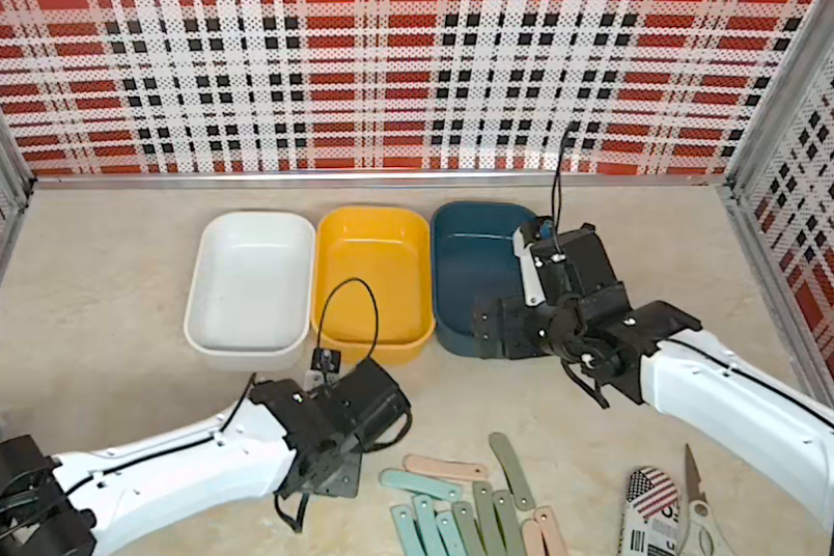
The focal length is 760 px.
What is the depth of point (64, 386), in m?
0.995
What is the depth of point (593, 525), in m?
0.892
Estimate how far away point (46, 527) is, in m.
0.438
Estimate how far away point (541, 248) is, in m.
0.698
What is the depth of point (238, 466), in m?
0.548
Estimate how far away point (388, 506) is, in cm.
89.3
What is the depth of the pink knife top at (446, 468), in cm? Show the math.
Actual size ~ 10.5 cm
Edge pixels: (403, 462), (490, 474)
Size in the image = sqrt((490 - 403)**2 + (474 - 462)**2) = 88 px
Depth = focal length * actual size / size in the image = 760 * 10.5 / 88 = 90.7 cm
